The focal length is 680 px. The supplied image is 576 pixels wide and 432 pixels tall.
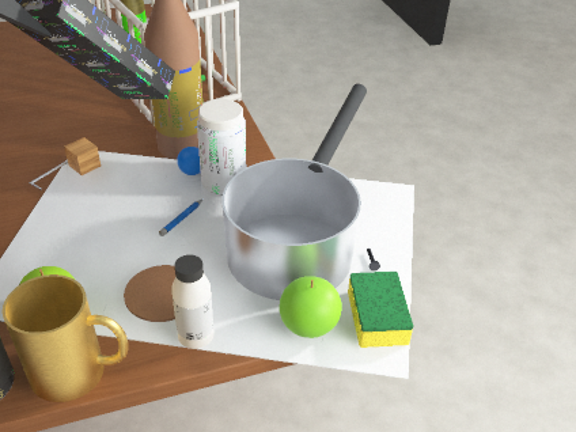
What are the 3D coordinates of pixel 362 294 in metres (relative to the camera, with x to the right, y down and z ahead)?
(0.087, 0.092, 0.799)

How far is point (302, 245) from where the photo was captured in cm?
77.2

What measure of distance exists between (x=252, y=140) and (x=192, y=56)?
0.615 ft

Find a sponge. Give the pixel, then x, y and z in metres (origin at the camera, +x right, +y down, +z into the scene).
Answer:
(379, 309), at (0.106, 0.107, 0.782)

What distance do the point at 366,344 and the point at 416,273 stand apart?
101.5 centimetres

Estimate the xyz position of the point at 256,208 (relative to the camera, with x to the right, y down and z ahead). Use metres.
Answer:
(-0.044, -0.010, 0.930)

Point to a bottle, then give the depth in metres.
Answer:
(192, 303), 0.724 metres

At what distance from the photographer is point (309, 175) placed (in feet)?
2.99

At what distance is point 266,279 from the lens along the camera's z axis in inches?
32.09

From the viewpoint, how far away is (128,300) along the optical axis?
0.82 meters

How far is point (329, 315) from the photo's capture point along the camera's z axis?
754mm

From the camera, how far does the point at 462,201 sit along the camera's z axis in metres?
1.99

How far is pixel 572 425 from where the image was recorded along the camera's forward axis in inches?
56.02

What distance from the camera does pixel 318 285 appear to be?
0.76 m

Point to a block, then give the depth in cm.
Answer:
(83, 156), 100.5 cm
